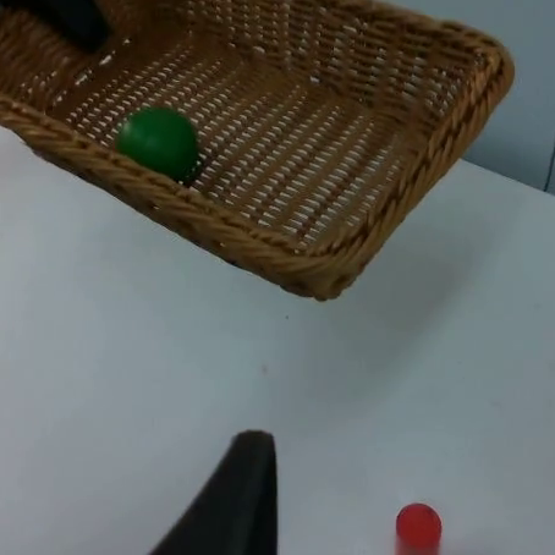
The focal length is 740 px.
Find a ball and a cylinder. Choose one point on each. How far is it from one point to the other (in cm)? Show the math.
Ball: at (159, 143), depth ≈ 42.9 cm
Cylinder: at (418, 527), depth ≈ 47.0 cm
Offset in the image plane ≈ 28.0 cm
Depth offset = 47.0 − 42.9 = 4.1 cm
Distance = √(offset in the image plane² + depth offset²) = √(28.0² + 4.1²) = 28.3 cm
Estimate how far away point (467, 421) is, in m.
0.587
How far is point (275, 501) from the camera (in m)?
0.105
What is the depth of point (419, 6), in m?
0.763
